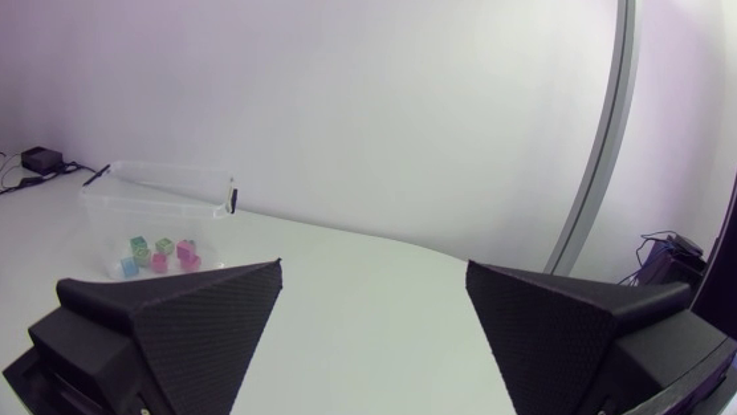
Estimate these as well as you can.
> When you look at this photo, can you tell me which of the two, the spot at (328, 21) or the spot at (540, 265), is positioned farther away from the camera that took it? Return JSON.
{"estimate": "spot at (540, 265)"}
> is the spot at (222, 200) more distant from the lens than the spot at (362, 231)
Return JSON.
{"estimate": false}
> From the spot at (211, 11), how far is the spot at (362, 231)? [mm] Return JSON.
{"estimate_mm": 751}
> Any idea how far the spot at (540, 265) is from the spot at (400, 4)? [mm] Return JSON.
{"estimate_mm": 933}
